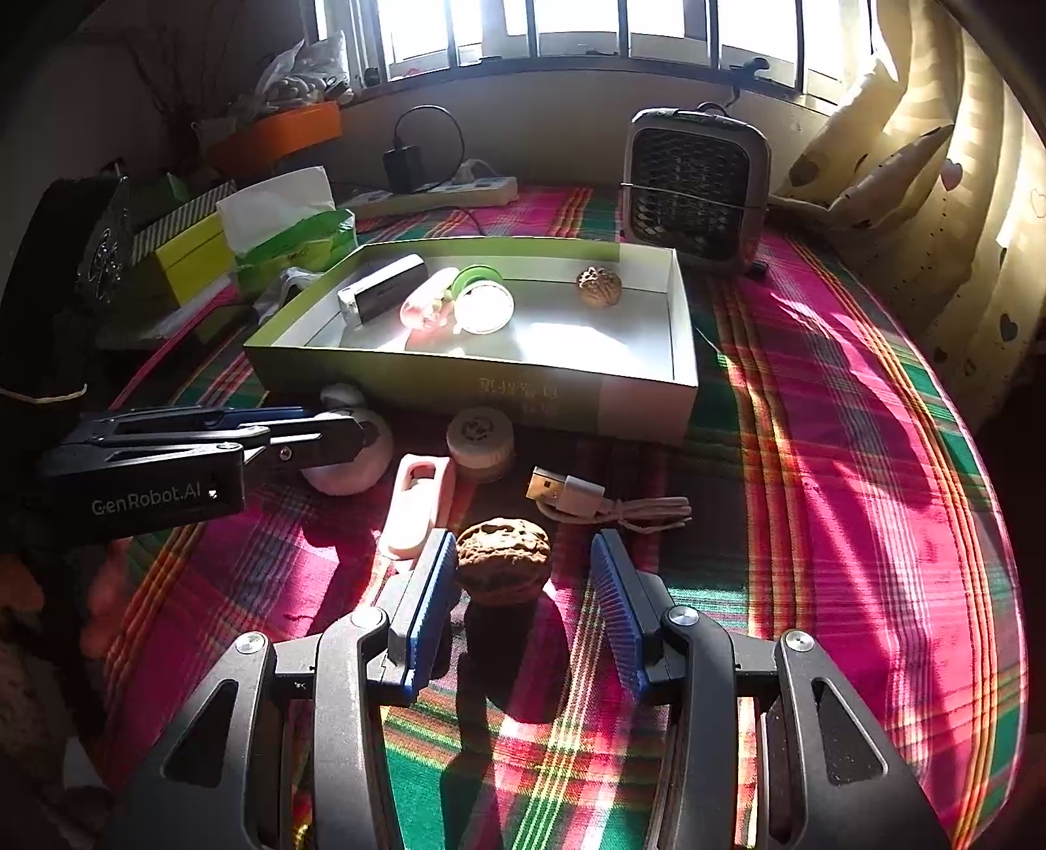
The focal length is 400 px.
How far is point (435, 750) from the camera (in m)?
0.095
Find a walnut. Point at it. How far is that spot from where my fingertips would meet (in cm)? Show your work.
Where the fingertips would meet: pixel (522, 550), depth ≈ 12.9 cm
Walnut: pixel (503, 556), depth ≈ 11.2 cm
Ahead = object depth - fingertip depth = 11.2 - 12.9 = -1.7 cm
Right of the fingertips ≈ -0.6 cm
Down from the fingertips ≈ -0.3 cm
Total distance = sqrt(ahead^2 + right^2 + down^2) = sqrt((-1.7)^2 + (-0.6)^2 + (-0.3)^2) = 1.8 cm
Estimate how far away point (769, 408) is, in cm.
18.0
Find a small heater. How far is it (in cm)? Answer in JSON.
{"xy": [695, 184], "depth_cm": 23.5}
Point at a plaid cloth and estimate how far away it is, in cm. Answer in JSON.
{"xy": [829, 470], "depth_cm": 15.1}
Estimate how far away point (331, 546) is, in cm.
14.8
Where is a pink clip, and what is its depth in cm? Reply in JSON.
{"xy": [423, 491], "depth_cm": 13.9}
